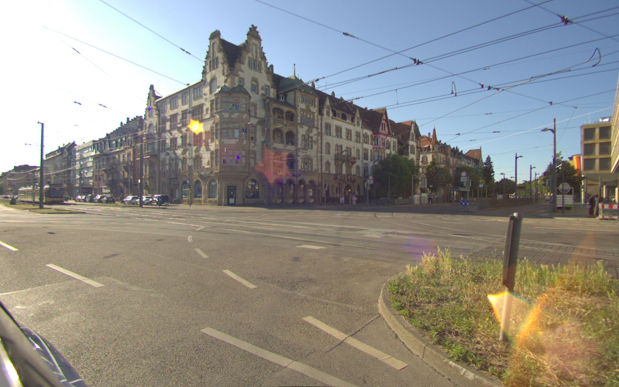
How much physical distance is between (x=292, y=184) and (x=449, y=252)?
41988 mm

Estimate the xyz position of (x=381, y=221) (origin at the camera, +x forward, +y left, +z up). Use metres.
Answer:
(20.38, -4.86, -1.79)

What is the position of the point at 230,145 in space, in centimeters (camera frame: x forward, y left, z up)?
(4371, 1014, 619)

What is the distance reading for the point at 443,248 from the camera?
947cm

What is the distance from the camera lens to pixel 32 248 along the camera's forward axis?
9.60 m

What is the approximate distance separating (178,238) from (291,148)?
3917cm

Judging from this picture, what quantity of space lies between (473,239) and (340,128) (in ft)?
175

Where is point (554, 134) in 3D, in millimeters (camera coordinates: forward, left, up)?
(31657, -24615, 5564)

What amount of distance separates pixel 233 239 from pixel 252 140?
3915cm

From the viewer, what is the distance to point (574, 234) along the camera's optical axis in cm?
1293

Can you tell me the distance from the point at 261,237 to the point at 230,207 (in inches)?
1340

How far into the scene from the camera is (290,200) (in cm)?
5231

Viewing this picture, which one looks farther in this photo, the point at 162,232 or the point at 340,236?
the point at 162,232

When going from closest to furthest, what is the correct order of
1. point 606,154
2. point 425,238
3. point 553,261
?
1. point 553,261
2. point 425,238
3. point 606,154

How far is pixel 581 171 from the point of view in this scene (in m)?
35.7

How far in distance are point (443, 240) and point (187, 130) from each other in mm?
48223

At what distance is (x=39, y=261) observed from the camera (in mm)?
7587

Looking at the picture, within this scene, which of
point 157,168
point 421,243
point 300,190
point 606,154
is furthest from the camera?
point 606,154

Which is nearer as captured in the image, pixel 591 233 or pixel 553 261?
pixel 553 261

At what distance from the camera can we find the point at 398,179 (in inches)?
2526

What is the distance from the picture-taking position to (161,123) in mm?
58336

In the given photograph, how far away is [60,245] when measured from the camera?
10.0 meters

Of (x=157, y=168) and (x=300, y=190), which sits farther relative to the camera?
(x=157, y=168)
